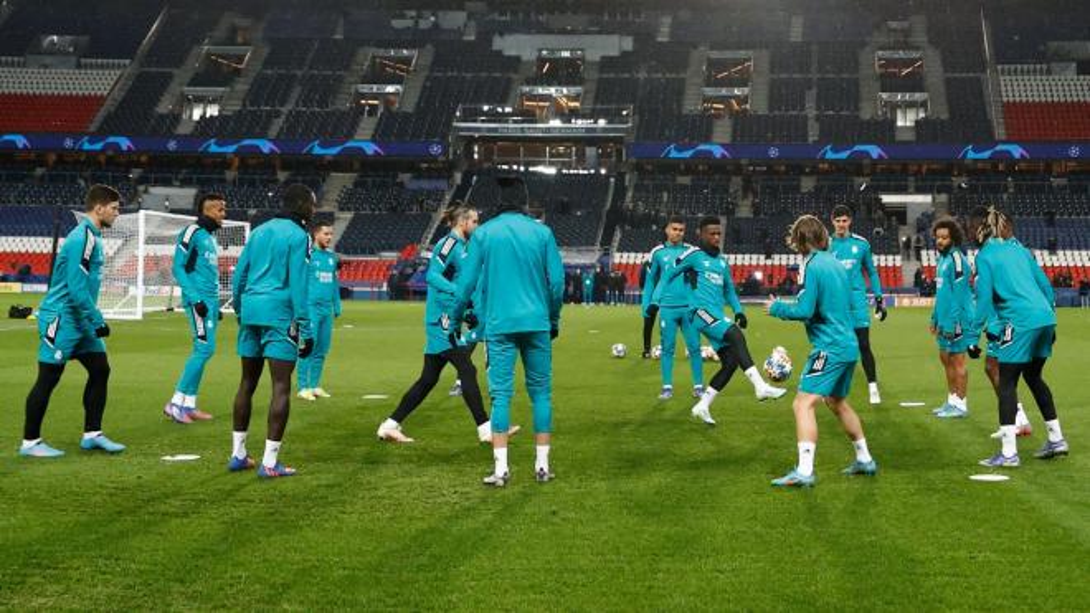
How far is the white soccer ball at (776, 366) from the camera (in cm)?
1009.4
